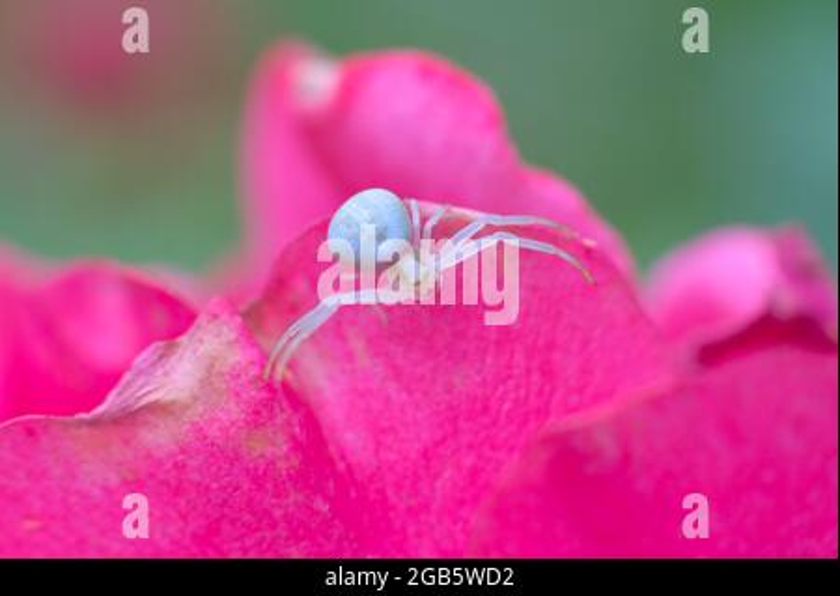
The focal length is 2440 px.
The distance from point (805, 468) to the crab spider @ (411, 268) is 2.4 cm.
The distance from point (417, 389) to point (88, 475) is 1.8 cm.
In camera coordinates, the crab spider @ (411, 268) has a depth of 13.3 cm.
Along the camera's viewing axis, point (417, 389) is 13.3 cm out.
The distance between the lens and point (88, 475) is 13.0 cm.
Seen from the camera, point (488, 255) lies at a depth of 13.2 cm.
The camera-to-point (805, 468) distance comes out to 12.8 cm.
